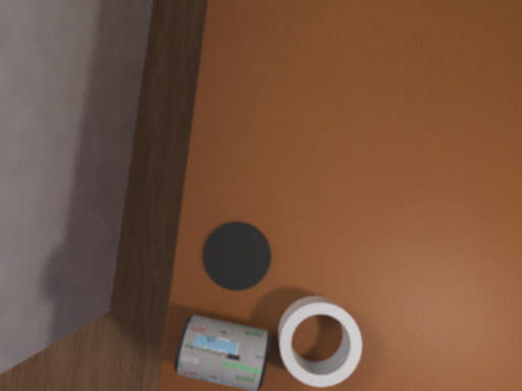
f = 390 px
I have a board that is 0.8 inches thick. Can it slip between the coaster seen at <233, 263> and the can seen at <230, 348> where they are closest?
Yep
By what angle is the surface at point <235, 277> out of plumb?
90 degrees
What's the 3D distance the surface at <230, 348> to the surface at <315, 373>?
4.6 inches
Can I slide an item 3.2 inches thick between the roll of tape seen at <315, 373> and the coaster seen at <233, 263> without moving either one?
Nope
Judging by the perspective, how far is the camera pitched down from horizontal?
86 degrees
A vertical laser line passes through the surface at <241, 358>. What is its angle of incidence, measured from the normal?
13 degrees
